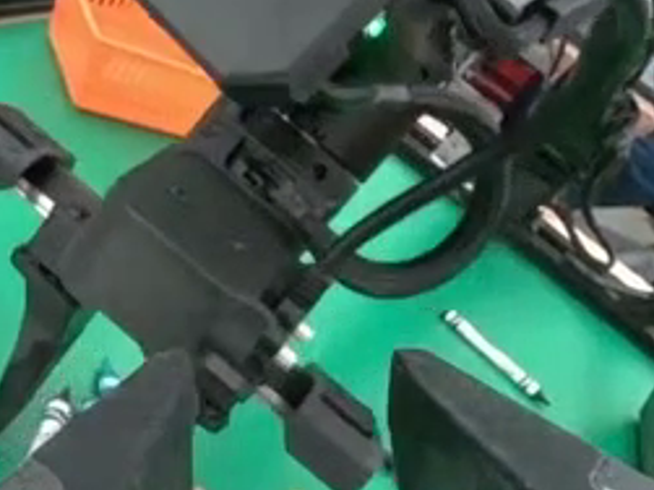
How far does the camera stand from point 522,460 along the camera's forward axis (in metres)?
0.08

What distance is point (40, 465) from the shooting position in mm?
72

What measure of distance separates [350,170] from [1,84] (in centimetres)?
30.9

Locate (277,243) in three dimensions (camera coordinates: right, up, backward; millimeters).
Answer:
(-16, 0, -255)

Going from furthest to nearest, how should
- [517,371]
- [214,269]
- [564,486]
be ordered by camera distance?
[517,371] > [214,269] > [564,486]

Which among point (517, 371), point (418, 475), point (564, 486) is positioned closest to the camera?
point (564, 486)

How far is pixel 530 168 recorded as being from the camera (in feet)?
2.48

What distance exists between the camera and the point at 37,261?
0.866 ft

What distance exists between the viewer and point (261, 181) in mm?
255

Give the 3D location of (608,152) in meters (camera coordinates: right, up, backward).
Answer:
(0.227, 0.076, -0.726)

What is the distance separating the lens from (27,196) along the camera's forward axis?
265mm

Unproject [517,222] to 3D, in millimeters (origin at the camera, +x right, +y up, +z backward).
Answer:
(164, 20, -775)

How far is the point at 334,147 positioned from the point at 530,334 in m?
0.43

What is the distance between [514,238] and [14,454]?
1.800ft

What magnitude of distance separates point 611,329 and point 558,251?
0.08m

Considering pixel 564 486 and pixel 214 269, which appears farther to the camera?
pixel 214 269

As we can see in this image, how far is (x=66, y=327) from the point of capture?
0.27 m

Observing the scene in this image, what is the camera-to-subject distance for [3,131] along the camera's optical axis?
0.27 m

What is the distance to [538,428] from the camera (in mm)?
85

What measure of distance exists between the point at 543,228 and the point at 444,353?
0.28 meters

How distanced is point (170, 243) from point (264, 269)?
0.03 meters

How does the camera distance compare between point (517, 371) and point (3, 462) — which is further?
point (517, 371)
